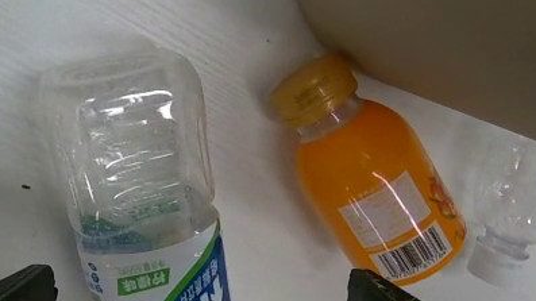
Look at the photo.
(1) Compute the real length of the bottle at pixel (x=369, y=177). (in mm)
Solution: 119 mm
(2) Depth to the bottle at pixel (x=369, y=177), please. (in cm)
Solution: 24.8 cm
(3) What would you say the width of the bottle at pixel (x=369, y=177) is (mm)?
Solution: 58 mm
